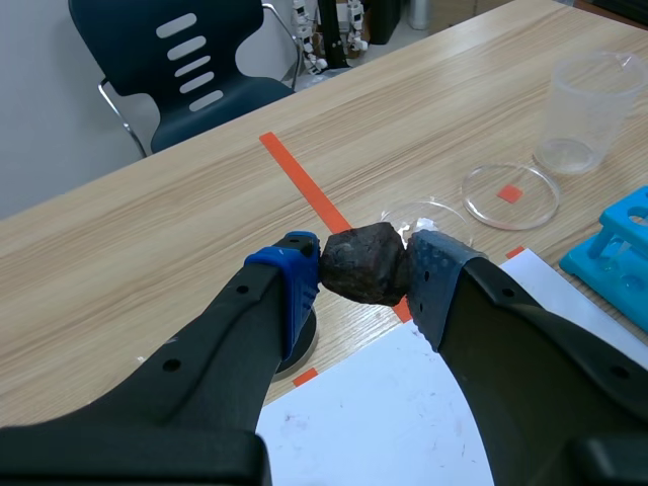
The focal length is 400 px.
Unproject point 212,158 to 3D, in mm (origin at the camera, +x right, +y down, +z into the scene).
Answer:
(-145, -116, 501)

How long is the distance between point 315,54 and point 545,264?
1790mm

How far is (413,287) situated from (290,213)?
0.963 ft

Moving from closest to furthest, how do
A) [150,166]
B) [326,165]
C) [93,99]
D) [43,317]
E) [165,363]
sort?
[165,363]
[43,317]
[326,165]
[150,166]
[93,99]

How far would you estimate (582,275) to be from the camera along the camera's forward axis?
32.1 centimetres

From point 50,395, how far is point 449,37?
68.1 centimetres

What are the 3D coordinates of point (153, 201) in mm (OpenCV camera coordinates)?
(-204, -57, 465)

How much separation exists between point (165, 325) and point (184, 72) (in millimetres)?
921

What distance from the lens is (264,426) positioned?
29.1cm

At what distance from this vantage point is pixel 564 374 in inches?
3.01

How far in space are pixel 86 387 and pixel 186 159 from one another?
0.29 m

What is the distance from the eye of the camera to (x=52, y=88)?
88.9cm

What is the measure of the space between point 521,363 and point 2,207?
1174 mm

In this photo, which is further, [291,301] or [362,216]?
[362,216]

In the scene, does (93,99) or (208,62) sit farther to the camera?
(208,62)

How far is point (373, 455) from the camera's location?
27.1 centimetres

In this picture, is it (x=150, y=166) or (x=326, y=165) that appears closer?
(x=326, y=165)

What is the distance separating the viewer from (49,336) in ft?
1.20

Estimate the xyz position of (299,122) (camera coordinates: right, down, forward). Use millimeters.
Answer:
(-37, -170, 526)

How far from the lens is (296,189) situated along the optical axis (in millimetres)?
447

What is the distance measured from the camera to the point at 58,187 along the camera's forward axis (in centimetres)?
100.1

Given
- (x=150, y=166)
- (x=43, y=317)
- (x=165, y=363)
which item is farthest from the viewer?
(x=150, y=166)

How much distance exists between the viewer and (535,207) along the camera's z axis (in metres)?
0.39
